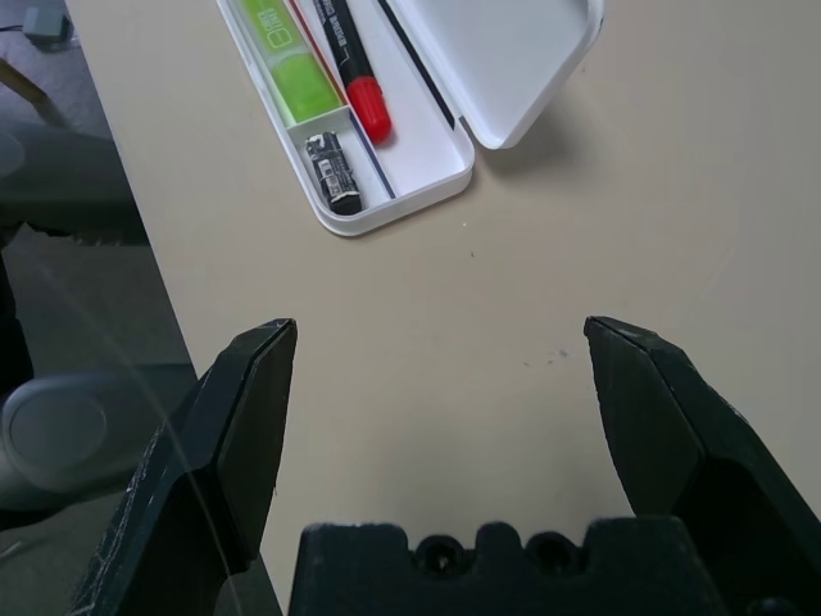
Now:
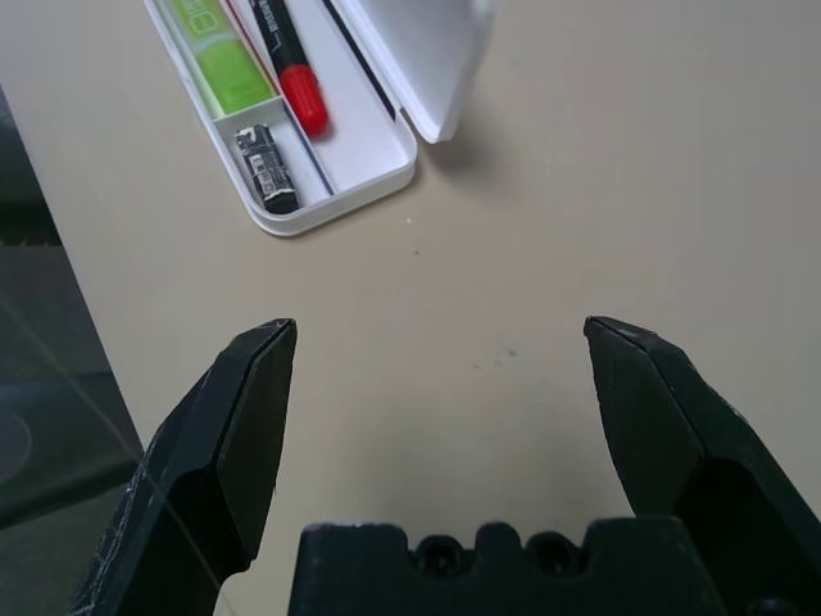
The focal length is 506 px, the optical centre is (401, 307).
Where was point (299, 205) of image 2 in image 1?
[363, 207]
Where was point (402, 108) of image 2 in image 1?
[461, 117]
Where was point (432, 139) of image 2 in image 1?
[491, 146]
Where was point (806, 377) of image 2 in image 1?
out of view
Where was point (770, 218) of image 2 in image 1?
out of view
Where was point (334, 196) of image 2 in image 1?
[395, 200]
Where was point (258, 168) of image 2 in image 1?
[326, 172]
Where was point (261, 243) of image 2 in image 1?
[325, 243]
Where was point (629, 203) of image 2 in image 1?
[684, 210]
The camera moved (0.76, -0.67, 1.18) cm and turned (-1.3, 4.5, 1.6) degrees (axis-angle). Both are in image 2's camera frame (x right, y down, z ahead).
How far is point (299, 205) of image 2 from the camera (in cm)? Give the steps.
In image 1: (363, 207)
Lens distortion: small
With the camera's turn undone = (363, 207) rotated by (1.3, -4.5, -1.6) degrees = (319, 196)
Disparity in x = 319 − 299 = 20 px
Pixels from centre = 319 − 401 = -82 px
Depth = (focal length × move right − pixels from centre × move ahead) / disparity = (506 × 0.76 − (-82) × 1.18) / 20 = (384.56 − (-96.76)) / 20 = 481.32 / 20 = 24.1 cm
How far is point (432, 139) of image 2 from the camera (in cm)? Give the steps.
In image 1: (491, 146)
Lens distortion: small
With the camera's turn undone = (491, 146) rotated by (1.3, -4.5, -1.6) degrees = (446, 133)
Disparity in x = 446 − 432 = 14 px
Pixels from centre = 446 − 401 = 45 px
Depth = (focal length × move right − pixels from centre × move ahead) / disparity = (506 × 0.76 − 45 × 1.18) / 14 = (384.56 − 53.1) / 14 = 331.46 / 14 = 23.7 cm
